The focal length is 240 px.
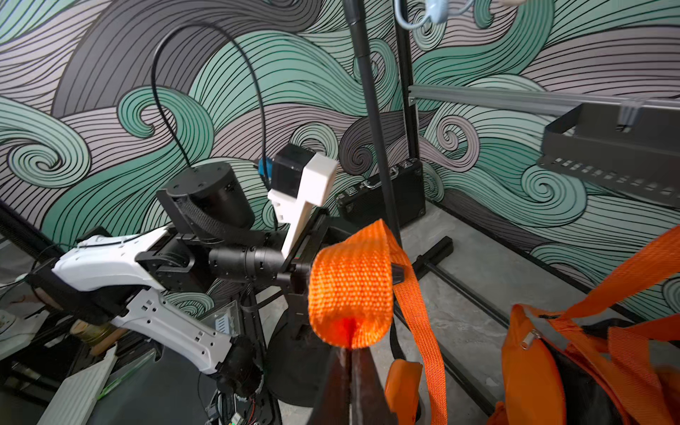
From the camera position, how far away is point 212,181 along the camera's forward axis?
22.0 centimetres

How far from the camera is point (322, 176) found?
0.629 feet

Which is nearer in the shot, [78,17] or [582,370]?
[582,370]

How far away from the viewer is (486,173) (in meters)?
0.69

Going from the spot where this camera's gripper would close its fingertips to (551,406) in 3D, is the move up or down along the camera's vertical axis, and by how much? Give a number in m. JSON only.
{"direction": "down", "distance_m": 0.167}

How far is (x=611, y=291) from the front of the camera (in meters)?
0.24

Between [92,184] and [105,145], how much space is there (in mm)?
91

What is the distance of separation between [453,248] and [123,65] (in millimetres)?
918

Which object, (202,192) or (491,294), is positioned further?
(491,294)

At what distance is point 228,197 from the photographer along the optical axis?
0.763 feet

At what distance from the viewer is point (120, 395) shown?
62.1cm

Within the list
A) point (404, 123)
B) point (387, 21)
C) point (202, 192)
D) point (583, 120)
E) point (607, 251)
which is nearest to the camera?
point (202, 192)

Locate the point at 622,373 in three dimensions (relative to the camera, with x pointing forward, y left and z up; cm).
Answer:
(25.8, -30.0, -16.6)

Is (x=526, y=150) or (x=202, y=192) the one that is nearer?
(x=202, y=192)

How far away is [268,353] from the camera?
602 mm

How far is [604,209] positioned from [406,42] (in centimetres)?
64.1

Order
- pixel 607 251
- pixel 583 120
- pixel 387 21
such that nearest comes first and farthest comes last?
1. pixel 583 120
2. pixel 607 251
3. pixel 387 21

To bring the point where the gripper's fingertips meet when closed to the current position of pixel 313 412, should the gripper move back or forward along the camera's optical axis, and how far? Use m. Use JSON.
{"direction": "back", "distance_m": 0.036}

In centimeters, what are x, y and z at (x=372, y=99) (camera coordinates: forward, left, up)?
(42.6, -4.7, 18.3)

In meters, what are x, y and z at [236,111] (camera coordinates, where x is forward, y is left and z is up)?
(0.618, 0.284, 0.239)

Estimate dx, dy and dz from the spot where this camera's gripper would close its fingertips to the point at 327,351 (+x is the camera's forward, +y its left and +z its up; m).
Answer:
(0.473, 0.045, -0.263)

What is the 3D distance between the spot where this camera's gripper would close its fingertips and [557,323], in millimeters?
334

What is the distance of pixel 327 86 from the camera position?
70.8 cm

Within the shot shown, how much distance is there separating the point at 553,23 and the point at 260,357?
920mm

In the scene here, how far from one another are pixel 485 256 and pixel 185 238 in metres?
0.74

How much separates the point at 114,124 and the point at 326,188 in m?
0.60

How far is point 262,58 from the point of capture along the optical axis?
60.4 cm
